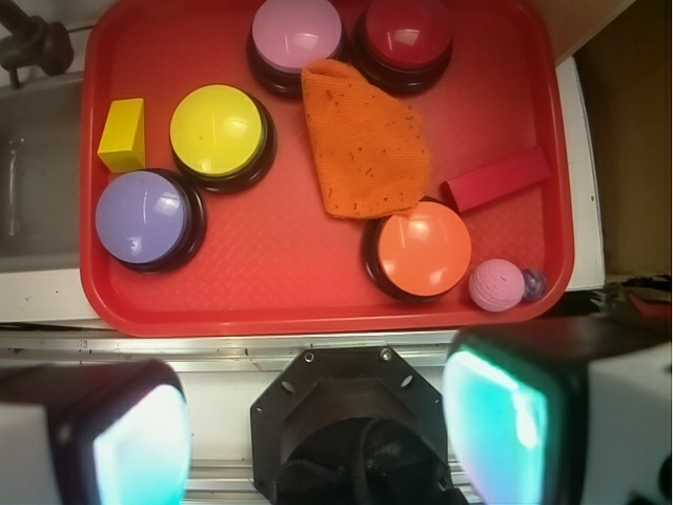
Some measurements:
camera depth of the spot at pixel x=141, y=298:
12 in
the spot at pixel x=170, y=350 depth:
12 in
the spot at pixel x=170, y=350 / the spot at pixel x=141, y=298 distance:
2 in
